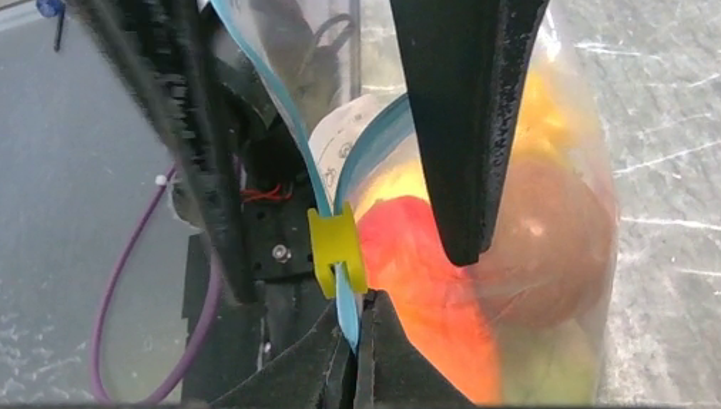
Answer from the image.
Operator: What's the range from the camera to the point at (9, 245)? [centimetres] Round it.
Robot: ~53 centimetres
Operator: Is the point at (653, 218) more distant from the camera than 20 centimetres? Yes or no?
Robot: Yes
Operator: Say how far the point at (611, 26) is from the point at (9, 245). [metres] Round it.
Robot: ~0.51 metres
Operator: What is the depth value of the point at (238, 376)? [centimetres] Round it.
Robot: ~39 centimetres
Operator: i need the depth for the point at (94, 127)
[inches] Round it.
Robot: ~22 inches
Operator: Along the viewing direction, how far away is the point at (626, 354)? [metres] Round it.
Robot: ~0.33 metres
